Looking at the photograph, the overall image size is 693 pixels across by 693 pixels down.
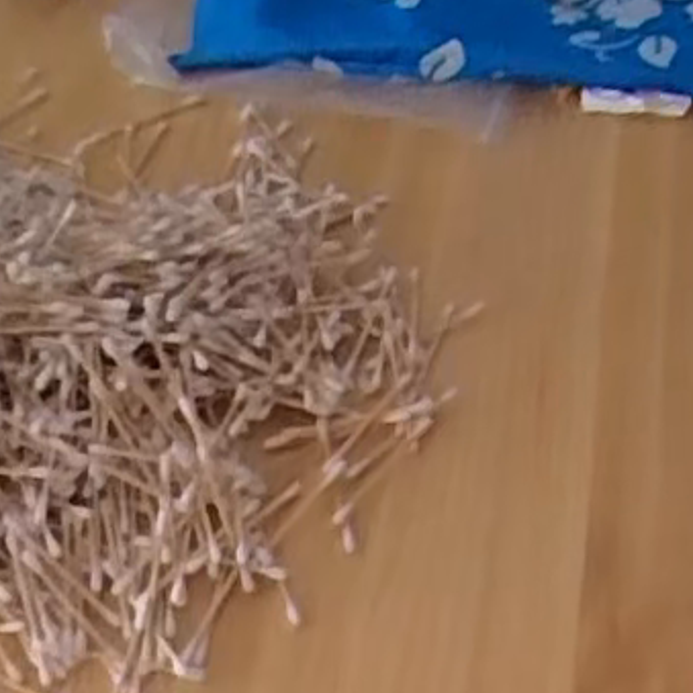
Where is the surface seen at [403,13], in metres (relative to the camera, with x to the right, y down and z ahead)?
(0.029, -0.170, 0.664)

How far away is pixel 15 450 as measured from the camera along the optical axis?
1.830ft

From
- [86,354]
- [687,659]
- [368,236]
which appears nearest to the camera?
[687,659]

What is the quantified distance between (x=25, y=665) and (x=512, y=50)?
374mm

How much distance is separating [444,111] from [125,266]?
18.3 centimetres

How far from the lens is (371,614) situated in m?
0.531

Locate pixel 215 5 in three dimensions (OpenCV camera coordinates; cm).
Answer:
(-6.9, -18.1, 69.4)

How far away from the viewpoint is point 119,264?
0.586 metres

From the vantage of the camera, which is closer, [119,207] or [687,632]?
[687,632]

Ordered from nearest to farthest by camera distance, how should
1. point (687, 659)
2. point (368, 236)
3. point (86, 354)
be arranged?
point (687, 659), point (86, 354), point (368, 236)

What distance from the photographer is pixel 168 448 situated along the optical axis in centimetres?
55.5

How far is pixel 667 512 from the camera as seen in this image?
1.869 feet

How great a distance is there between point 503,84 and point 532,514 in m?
0.227

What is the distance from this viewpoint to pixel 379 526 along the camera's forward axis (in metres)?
0.548

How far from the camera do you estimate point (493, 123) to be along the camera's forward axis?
65.0 centimetres

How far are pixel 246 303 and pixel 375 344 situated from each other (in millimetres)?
62

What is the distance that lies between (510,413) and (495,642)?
0.353 feet

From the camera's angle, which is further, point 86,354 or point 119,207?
point 119,207

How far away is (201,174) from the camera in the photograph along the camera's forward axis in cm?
68.8

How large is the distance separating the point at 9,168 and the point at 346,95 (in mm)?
179

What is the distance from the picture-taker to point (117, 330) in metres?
0.571

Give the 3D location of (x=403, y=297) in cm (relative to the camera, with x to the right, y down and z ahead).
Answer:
(2.7, -2.3, 60.6)

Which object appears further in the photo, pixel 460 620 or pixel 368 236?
pixel 368 236
